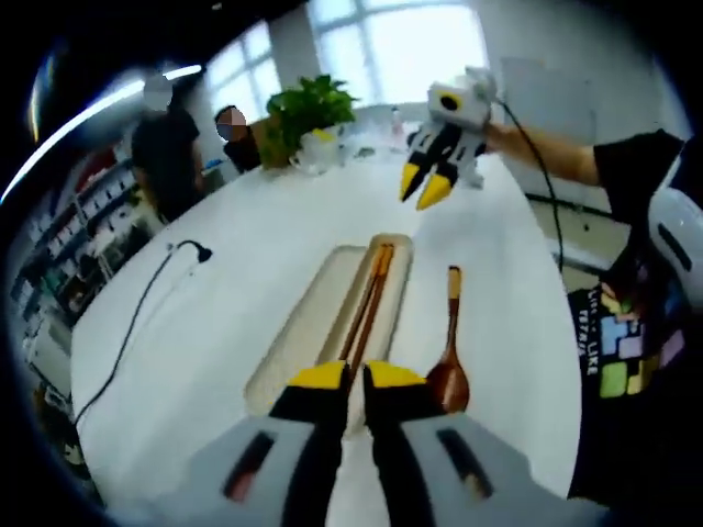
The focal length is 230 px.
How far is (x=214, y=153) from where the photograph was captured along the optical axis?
329.8 cm

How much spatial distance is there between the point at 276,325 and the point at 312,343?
55mm

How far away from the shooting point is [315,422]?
0.197ft

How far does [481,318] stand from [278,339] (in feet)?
0.687

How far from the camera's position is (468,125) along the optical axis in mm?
226

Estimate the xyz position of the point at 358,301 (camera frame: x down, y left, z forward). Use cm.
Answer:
(4.3, -0.1, 24.5)

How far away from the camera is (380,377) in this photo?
0.285ft

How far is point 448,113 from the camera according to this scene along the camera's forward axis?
0.223 meters

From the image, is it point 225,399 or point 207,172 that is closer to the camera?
point 225,399

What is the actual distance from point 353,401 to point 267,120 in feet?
3.424

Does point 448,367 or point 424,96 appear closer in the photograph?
point 448,367

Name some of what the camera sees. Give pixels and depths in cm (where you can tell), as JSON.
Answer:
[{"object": "long beige cutlery case", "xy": [319, 318], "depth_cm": 24.0}, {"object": "black cable", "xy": [135, 317]}, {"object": "potted plant", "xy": [311, 108], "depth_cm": 74.0}, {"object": "wooden spoon", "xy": [449, 357], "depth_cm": 17.0}]

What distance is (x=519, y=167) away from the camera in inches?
71.43

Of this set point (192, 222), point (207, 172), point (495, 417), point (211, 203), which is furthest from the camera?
point (207, 172)

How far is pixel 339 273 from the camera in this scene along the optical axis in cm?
29.3

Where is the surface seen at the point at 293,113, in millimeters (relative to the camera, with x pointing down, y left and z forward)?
(-560, 244, 722)

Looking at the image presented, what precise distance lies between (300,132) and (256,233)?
56.9 cm

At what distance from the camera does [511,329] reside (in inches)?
7.16
